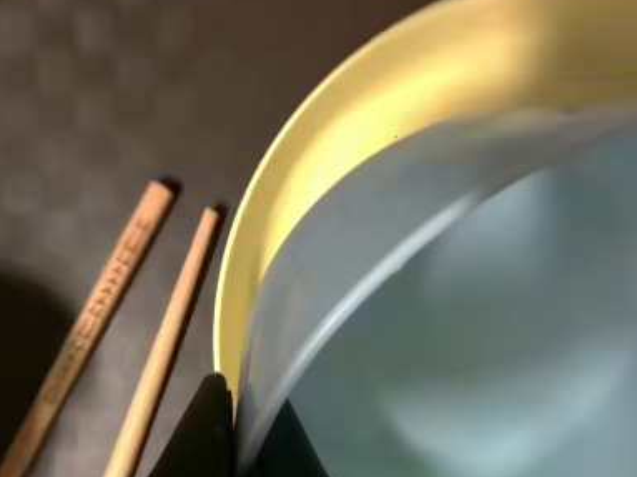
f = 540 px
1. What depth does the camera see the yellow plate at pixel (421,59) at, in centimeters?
14.7cm
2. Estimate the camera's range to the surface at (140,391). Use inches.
6.1in
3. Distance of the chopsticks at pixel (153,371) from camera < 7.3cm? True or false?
false
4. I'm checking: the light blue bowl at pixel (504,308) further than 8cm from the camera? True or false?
true
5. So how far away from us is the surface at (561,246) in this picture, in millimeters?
154mm
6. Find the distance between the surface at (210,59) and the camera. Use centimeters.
15.8cm
